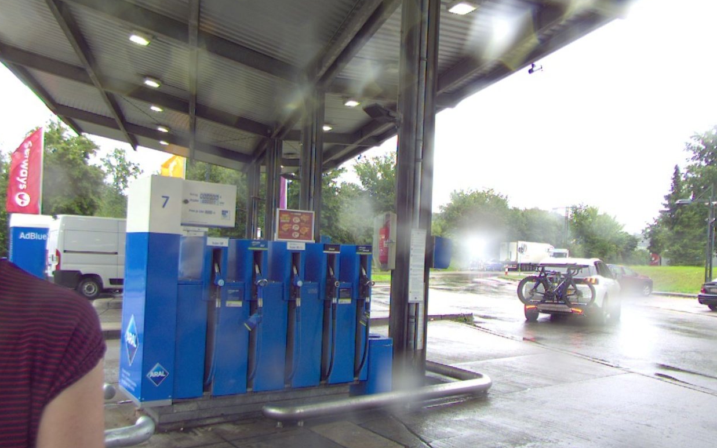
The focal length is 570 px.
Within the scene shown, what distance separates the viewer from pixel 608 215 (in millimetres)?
80112

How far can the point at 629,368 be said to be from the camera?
25.4ft

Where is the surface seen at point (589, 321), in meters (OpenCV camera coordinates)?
(5.68, 2.19, 13.35)

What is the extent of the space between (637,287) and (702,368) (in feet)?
85.8

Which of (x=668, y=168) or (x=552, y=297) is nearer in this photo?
(x=552, y=297)

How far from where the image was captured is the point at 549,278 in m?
13.6

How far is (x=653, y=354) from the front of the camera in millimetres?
9064

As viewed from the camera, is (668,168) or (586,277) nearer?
(586,277)

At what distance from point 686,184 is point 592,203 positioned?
91.4 feet

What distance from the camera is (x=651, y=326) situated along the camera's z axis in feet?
41.9

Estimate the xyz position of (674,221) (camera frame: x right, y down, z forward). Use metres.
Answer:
(26.51, -0.11, 47.07)

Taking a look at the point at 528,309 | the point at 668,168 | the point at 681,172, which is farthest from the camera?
the point at 681,172

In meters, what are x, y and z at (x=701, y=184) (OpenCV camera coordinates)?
(31.12, -3.19, 51.43)

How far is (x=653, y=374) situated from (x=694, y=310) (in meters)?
13.3

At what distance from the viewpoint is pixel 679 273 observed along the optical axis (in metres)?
39.1

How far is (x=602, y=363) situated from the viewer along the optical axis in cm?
797

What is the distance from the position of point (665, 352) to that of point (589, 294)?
4043 millimetres

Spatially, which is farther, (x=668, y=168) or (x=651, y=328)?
(x=668, y=168)

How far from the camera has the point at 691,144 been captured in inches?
2121

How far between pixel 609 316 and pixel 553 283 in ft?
9.22

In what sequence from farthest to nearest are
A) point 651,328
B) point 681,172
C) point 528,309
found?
1. point 681,172
2. point 528,309
3. point 651,328

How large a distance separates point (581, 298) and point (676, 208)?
41.0m

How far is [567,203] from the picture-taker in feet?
266
